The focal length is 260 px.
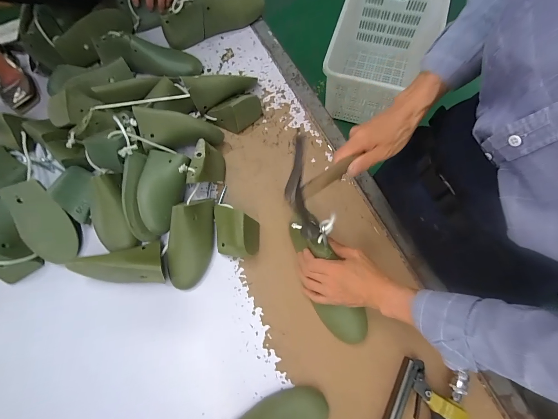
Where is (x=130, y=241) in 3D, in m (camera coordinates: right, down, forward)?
(-0.281, 0.061, 0.491)

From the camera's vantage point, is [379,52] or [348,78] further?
[379,52]

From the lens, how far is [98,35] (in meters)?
0.622

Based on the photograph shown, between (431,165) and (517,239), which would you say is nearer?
(517,239)

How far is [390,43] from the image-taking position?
1503 millimetres

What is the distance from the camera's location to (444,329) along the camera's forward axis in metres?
0.299

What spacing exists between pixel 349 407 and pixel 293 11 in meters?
1.863

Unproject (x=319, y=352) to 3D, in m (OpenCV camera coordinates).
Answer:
(0.070, 0.247, 0.447)

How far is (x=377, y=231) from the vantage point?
1.661 ft

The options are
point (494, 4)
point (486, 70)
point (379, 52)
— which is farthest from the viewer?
point (379, 52)

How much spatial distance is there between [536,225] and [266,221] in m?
0.391

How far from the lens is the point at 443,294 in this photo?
1.084 ft

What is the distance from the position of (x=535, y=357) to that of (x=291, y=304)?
0.324 metres

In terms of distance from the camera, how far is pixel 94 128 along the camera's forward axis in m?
0.523

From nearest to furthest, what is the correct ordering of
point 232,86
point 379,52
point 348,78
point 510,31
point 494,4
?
point 510,31
point 494,4
point 232,86
point 348,78
point 379,52

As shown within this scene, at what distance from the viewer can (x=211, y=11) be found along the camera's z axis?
637 millimetres

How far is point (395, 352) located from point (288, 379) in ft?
0.615

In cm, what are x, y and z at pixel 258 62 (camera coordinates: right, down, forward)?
(-5.3, -36.9, 64.9)

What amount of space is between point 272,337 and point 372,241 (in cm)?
26.0

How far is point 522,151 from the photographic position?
8.67 inches

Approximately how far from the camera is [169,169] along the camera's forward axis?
49.3cm

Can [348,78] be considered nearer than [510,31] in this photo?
No

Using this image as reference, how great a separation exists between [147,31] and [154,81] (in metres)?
0.234
